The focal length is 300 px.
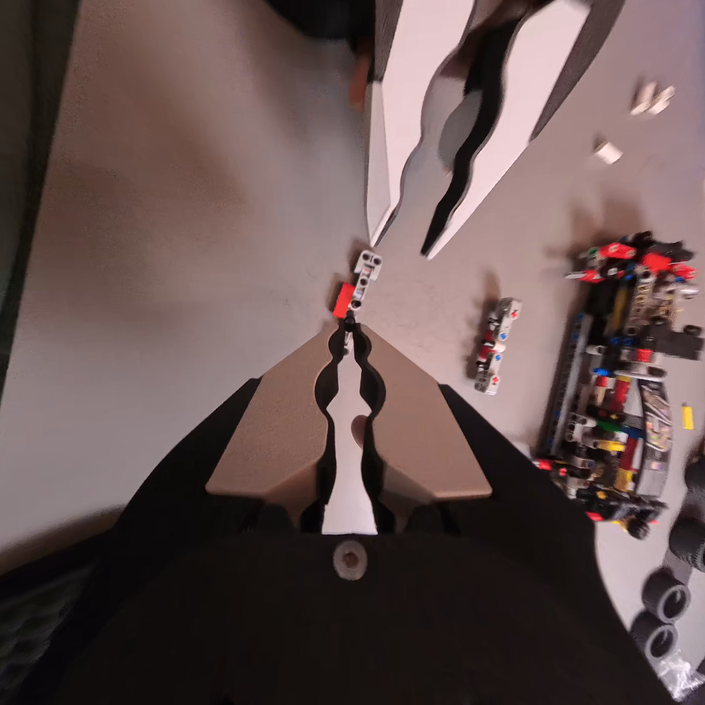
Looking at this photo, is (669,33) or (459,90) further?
(669,33)

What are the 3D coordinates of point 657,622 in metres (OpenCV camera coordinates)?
(0.303, 0.268, 0.294)

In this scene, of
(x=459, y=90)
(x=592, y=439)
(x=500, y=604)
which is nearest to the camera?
(x=500, y=604)

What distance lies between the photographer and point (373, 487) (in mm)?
77

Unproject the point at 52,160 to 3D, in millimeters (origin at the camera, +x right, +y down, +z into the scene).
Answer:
(-165, -105, 162)

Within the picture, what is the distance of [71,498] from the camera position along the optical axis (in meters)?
0.183

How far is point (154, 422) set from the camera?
0.188 metres

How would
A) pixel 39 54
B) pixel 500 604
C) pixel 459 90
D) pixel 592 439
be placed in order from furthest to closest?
pixel 592 439
pixel 459 90
pixel 39 54
pixel 500 604

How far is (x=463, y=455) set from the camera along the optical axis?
7.2 cm

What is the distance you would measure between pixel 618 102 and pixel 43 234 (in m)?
0.408

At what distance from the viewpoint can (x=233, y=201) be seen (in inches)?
7.23

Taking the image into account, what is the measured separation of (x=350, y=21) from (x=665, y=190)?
282 mm

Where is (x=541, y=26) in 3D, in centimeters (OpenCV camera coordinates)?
(7.0, -12.1, 10.9)

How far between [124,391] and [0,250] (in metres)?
0.094

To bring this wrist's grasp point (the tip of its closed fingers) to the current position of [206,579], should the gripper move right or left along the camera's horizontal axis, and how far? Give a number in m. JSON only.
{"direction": "left", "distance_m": 0.023}

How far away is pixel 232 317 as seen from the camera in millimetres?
191

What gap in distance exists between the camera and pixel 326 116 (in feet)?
0.620

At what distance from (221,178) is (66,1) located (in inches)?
4.43

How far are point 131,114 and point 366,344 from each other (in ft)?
0.631

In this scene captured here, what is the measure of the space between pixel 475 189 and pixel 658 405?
20.8cm

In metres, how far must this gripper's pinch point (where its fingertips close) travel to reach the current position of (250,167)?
0.123

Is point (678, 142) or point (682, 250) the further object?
point (678, 142)

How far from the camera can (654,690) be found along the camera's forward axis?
40 millimetres

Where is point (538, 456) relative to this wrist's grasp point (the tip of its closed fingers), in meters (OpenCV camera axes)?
(0.156, 0.102, 0.095)

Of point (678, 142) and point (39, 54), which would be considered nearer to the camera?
point (39, 54)

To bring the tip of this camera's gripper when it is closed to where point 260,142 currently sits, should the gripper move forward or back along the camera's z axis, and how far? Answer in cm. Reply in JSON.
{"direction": "forward", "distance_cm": 3.0}

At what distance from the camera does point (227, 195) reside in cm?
18.3
